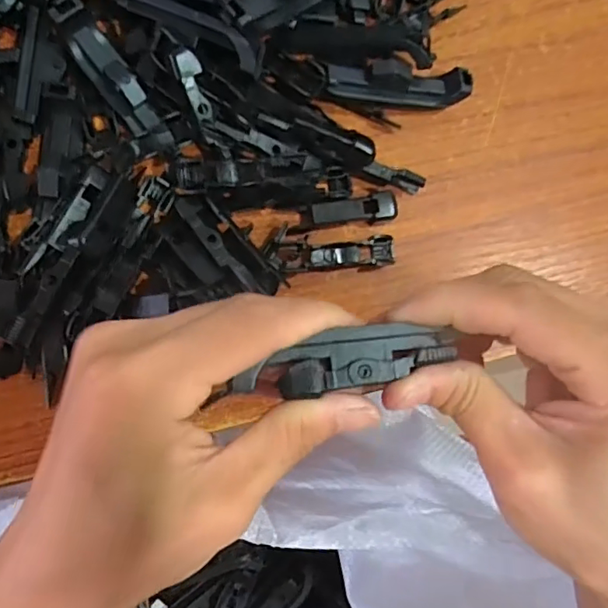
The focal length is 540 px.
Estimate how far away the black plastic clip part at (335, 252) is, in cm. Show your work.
Endpoints: (279, 258), (393, 249)
Physical size ≈ 5.4 cm
Apparent size = √((393 − 279)² + (258 − 249)²) = 114 px
Depth = focal length × physical size ÷ apparent size = 540 × 5.4 ÷ 114 = 25.6 cm
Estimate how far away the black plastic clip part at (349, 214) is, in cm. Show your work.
Endpoints: (288, 229), (397, 209)
Physical size ≈ 5.3 cm
Apparent size = √((397 − 288)² + (229 − 209)²) = 111 px
Depth = focal length × physical size ÷ apparent size = 540 × 5.3 ÷ 111 = 25.8 cm
